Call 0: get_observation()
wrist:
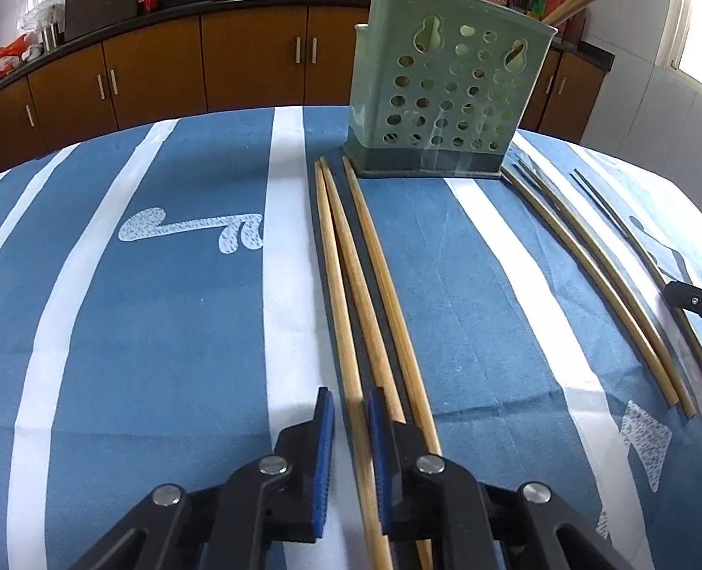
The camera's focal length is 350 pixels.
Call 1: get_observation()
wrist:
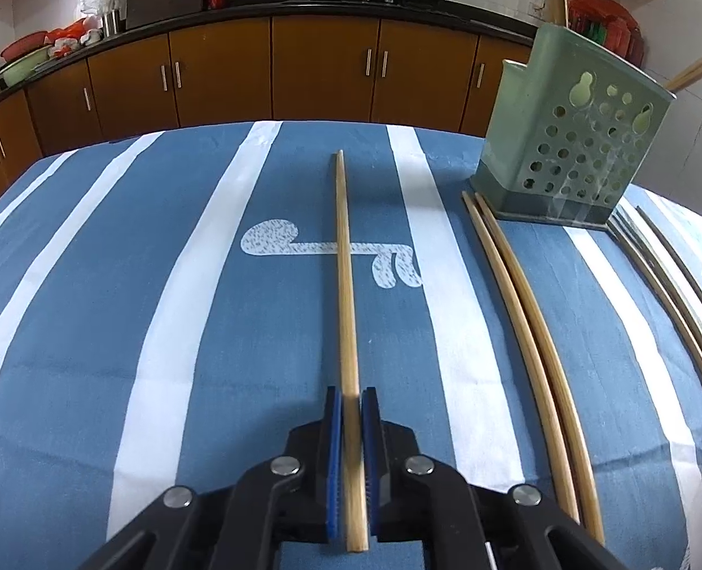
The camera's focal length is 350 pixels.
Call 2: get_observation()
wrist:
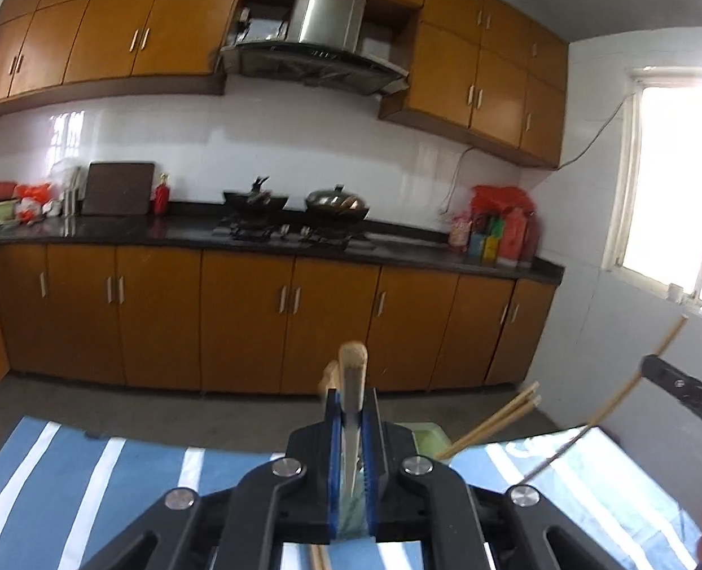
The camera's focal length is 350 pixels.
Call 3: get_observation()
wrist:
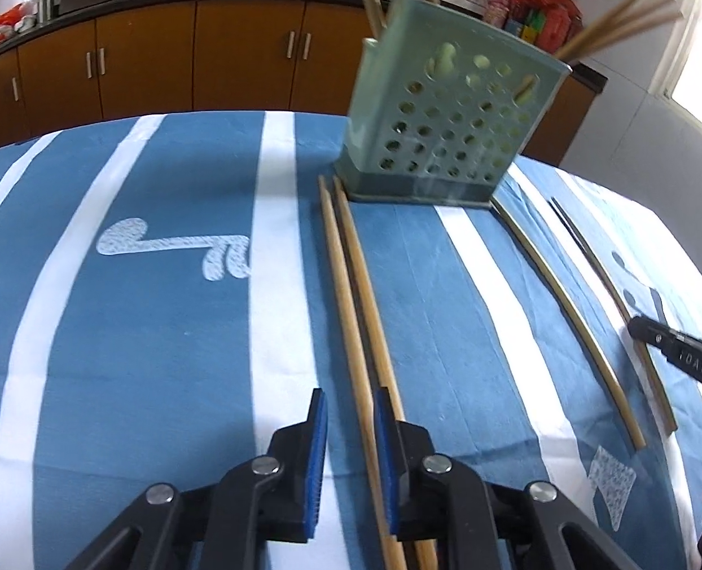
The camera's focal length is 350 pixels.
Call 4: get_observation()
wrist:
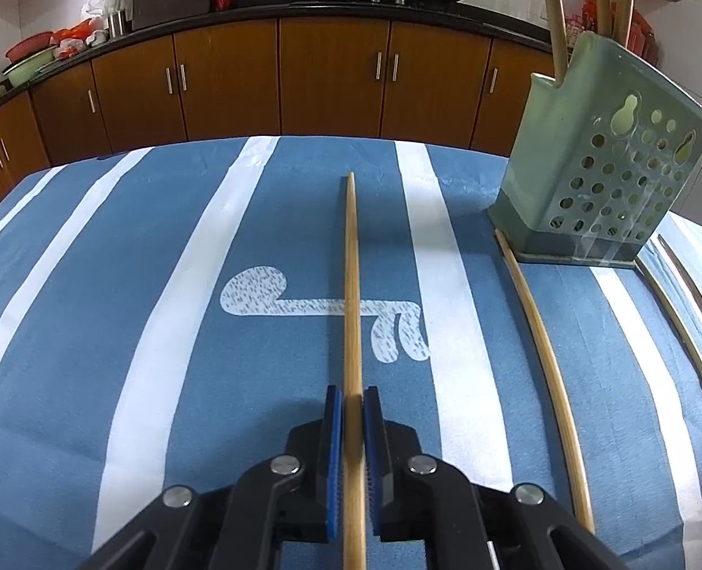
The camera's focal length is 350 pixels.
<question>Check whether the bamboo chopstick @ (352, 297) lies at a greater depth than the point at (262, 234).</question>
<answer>no</answer>
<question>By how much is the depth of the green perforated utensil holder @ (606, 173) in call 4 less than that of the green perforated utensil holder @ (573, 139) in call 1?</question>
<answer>32 millimetres</answer>
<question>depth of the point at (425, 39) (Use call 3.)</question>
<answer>146 millimetres</answer>
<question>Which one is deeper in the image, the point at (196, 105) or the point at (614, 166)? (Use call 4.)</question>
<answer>the point at (196, 105)</answer>
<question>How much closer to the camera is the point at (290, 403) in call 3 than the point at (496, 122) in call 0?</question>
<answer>90 millimetres</answer>
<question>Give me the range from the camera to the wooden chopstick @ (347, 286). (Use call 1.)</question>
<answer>158 millimetres</answer>
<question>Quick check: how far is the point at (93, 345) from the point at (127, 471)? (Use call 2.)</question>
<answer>1189 millimetres</answer>
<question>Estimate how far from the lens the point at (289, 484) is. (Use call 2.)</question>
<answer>68 millimetres</answer>
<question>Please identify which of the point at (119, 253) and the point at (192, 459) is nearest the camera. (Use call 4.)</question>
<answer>the point at (192, 459)</answer>
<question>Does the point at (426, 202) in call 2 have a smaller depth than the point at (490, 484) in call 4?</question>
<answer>no</answer>
